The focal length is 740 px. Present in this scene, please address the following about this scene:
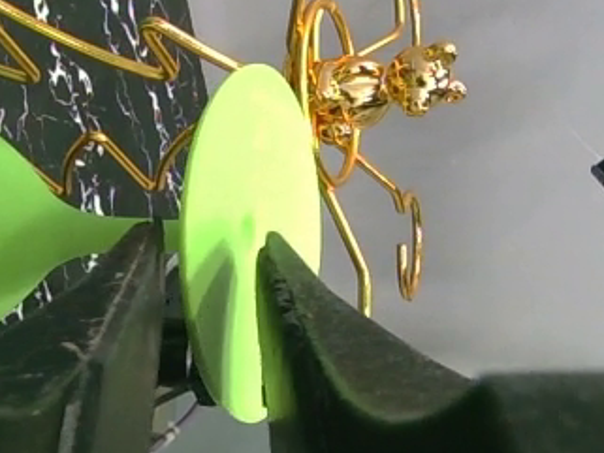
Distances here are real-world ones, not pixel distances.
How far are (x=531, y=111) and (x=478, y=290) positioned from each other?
0.23 m

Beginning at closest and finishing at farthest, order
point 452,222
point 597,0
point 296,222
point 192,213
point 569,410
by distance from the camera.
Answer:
point 569,410 → point 192,213 → point 296,222 → point 597,0 → point 452,222

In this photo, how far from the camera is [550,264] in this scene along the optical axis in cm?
83.5

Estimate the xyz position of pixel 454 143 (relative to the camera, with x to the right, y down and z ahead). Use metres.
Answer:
(0.159, -0.089, 0.798)

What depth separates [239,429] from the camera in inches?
36.05

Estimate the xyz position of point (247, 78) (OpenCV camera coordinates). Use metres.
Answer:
(-0.011, -0.030, 0.147)

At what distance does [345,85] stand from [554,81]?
548 millimetres

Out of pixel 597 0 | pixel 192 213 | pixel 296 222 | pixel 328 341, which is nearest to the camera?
pixel 328 341

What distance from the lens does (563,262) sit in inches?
32.64

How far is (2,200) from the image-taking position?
0.17 meters

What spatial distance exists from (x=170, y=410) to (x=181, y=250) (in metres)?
0.66

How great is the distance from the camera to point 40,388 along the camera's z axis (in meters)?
0.07

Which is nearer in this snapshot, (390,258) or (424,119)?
(424,119)

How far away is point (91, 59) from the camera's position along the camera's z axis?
0.60 meters

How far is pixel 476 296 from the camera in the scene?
884mm

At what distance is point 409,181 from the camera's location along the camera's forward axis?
837 millimetres

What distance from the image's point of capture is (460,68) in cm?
75.4

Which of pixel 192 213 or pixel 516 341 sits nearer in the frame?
pixel 192 213

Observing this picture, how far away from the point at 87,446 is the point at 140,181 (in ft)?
2.09

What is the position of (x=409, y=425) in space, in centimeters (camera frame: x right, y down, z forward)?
(0.5, 1.0, 4.0)

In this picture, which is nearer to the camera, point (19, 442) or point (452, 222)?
point (19, 442)

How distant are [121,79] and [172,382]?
0.28 meters

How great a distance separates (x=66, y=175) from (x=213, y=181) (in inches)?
17.53
